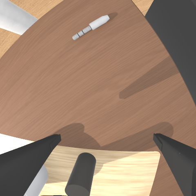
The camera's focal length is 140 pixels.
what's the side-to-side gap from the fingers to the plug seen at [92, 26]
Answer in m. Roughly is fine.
left: 0.02
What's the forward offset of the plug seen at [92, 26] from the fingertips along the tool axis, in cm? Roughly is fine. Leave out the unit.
3
